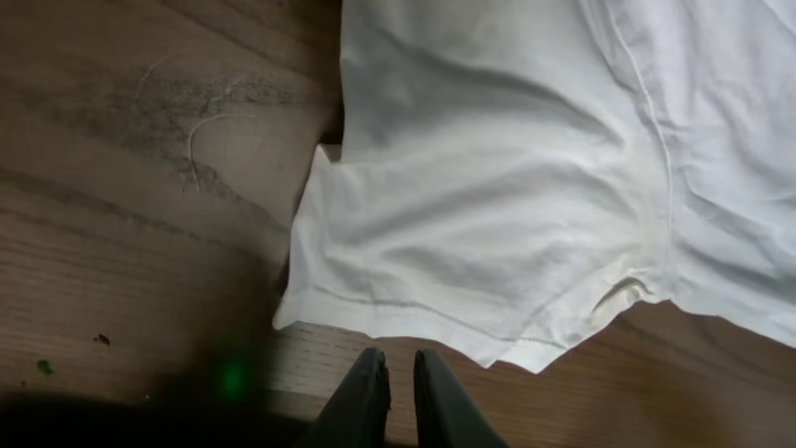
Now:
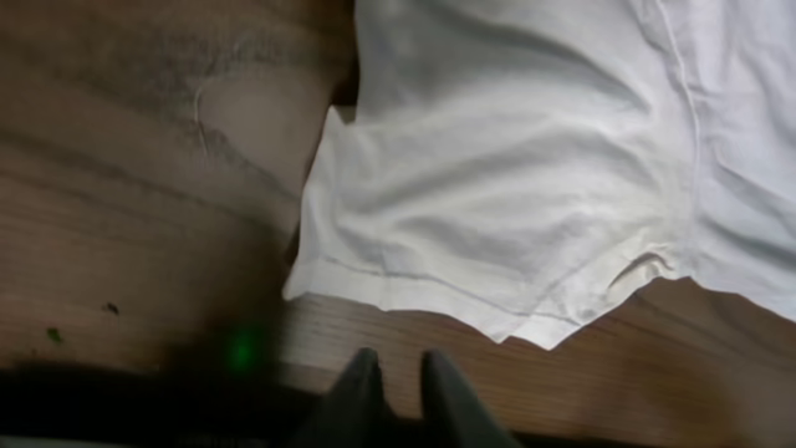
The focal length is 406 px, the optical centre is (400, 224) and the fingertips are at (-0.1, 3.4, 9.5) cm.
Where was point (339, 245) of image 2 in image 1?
[327, 275]
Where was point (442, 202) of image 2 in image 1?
[427, 232]
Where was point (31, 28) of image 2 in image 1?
[31, 73]
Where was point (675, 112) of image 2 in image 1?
[647, 145]
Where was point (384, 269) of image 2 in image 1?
[372, 297]
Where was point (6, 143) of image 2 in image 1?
[4, 182]
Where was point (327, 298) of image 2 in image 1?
[317, 326]
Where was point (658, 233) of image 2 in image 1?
[637, 258]
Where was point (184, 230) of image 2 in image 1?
[177, 263]
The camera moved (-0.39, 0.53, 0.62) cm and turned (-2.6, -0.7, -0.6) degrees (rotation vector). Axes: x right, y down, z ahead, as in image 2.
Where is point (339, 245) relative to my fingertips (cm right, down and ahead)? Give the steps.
Match in image 1: (327, 275)
Lens distortion: small
With the camera's turn undone = (327, 275) rotated by (2.6, 0.7, 0.6) degrees = (332, 256)
Disparity in y = 256 - 245 = 11 px
Pixels from centre = 256 - 224 = 32 px
Depth = (focal length * move down - pixels from centre * move ahead) / disparity = (406 * 0.53 - 32 * 0.62) / 11 = (215.18 - 19.84) / 11 = 195.34 / 11 = 17.8 cm
Right of the camera = (x - centre x) * depth / focal length = (339 - 400) * 17.8 / 406 = -2.7 cm
Down from the camera = (y - centre y) * depth / focal length = (245 - 224) * 17.8 / 406 = 0.9 cm
From the fingertips = (right, down, depth) - fingertips = (-2.7, 0.9, 17.8) - (-0.1, 3.4, 9.5) = (-2.6, -2.5, 8.3) cm
If I closed now, would that point be between the fingertips? no
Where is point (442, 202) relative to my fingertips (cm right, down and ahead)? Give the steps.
Match in image 1: (427, 232)
Lens distortion: small
With the camera's turn undone = (427, 232) rotated by (2.6, 0.7, 0.6) degrees = (432, 214)
Disparity in y = 214 - 202 = 12 px
Pixels from centre = 214 - 224 = -10 px
Depth = (focal length * move down - pixels from centre * move ahead) / disparity = (406 * 0.53 - (-10) * 0.62) / 12 = (215.18 - (-6.2)) / 12 = 221.38 / 12 = 18.4 cm
Right of the camera = (x - centre x) * depth / focal length = (442 - 400) * 18.4 / 406 = 1.9 cm
Down from the camera = (y - centre y) * depth / focal length = (202 - 224) * 18.4 / 406 = -1.0 cm
From the fingertips = (right, down, depth) - fingertips = (1.9, -1.0, 18.4) - (-0.1, 3.4, 9.5) = (2.0, -4.4, 8.9) cm
If I closed now, would that point be between the fingertips? no
